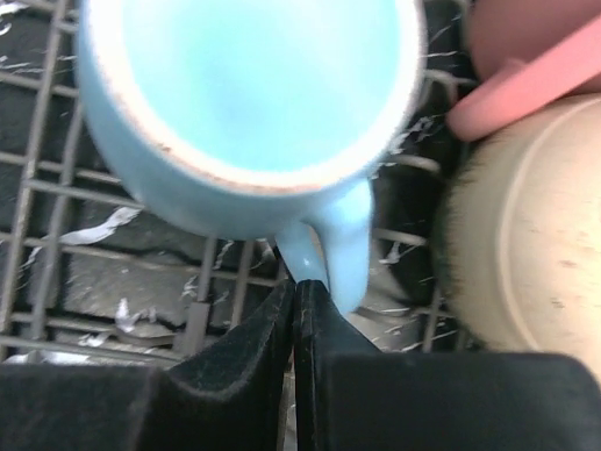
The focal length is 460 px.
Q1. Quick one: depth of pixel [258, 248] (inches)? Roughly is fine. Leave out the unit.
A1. 8

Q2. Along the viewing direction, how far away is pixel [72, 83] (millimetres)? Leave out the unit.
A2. 178

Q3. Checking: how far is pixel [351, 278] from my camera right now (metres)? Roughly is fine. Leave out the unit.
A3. 0.14

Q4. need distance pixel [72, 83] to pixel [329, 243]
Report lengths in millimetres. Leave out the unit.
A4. 124

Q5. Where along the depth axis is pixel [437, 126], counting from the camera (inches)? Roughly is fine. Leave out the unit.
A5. 8

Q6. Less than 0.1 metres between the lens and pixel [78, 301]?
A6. no

